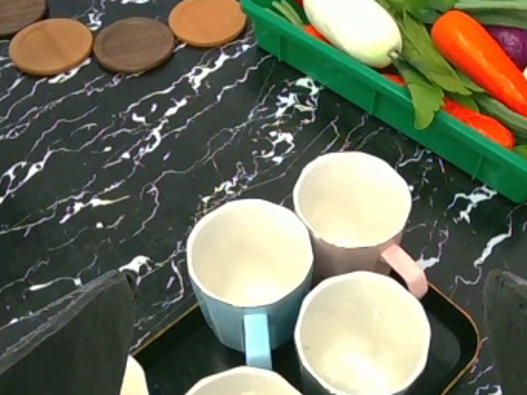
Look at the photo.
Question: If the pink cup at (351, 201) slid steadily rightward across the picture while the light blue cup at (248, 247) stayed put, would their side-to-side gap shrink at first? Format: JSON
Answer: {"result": "no"}

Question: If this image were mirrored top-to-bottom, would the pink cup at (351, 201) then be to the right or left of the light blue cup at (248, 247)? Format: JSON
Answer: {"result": "right"}

